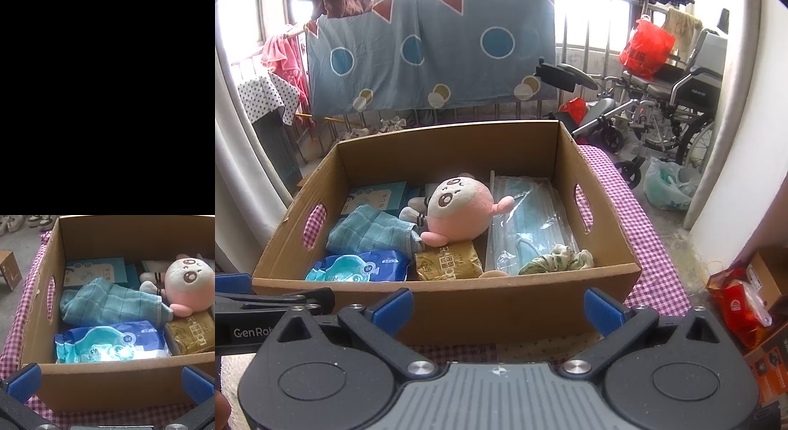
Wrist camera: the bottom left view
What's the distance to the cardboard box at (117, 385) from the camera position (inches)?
The z-distance from the camera to the cardboard box at (117, 385) is 7 inches.
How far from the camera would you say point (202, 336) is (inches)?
Point (202, 336) is at a depth of 11 inches.
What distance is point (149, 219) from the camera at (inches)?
The depth of point (149, 219) is 14 inches.
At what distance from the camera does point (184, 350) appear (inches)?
From where the picture was taken, point (184, 350) is about 11 inches away.
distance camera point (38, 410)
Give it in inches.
Relative to the camera, point (38, 410) sits at a depth of 10 inches.
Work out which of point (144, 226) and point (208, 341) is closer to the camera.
Of point (144, 226) and point (208, 341), the one in front from the camera's view is point (208, 341).
